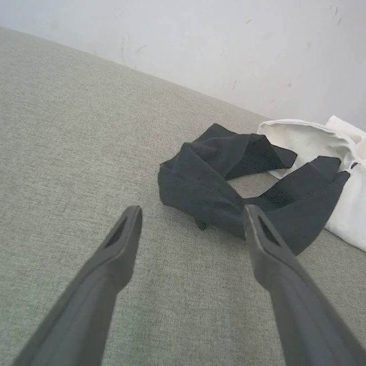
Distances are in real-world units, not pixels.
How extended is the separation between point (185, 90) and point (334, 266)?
1.044ft

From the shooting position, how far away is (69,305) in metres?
0.065

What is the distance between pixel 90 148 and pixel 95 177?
0.109 ft

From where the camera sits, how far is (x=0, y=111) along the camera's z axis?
0.220 meters

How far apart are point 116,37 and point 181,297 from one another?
553 mm

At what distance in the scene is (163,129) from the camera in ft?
0.888

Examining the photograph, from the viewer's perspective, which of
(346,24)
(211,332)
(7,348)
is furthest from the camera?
(346,24)

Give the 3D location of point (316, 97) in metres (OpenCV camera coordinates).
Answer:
(0.332, -0.212, 0.590)

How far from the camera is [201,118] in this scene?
0.323m

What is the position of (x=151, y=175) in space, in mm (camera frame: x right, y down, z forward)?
(-27, -7, 217)

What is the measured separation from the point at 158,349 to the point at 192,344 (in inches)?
0.77

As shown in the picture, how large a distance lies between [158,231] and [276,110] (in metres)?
0.551

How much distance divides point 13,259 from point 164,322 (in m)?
0.094

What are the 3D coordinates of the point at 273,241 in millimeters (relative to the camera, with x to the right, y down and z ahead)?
(31, 20, 84)

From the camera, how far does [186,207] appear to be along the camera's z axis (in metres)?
0.168

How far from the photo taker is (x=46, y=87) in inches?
10.59

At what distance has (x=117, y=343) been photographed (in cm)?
13.9

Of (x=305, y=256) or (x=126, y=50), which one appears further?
(x=126, y=50)

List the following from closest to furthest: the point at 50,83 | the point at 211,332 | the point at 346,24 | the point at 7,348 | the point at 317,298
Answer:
the point at 317,298, the point at 7,348, the point at 211,332, the point at 50,83, the point at 346,24

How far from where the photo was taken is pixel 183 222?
7.63 inches

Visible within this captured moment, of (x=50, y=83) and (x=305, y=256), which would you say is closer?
(x=305, y=256)

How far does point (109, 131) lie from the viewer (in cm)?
24.2

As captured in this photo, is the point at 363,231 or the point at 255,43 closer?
the point at 363,231
